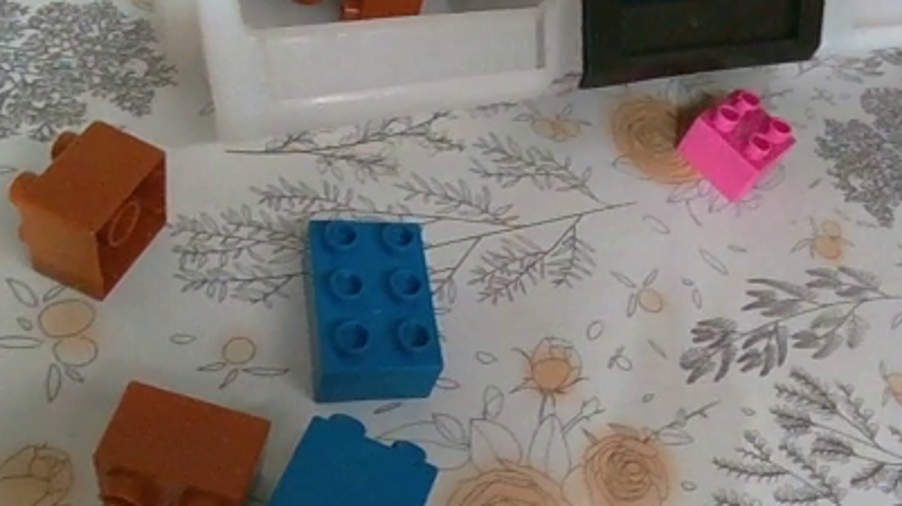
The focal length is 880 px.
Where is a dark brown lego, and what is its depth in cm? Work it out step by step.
Pixel: (95, 208)
Opposite edges: (37, 266), (141, 140)
Size in the image = sqrt((141 - 37)**2 + (266 - 140)**2) = 163 px
True size ~ 4.2 cm
Depth = focal length * true size / size in the image = 880 * 4.2 / 163 = 22.7 cm
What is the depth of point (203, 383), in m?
0.228
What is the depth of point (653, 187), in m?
0.327
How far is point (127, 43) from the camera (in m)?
0.277
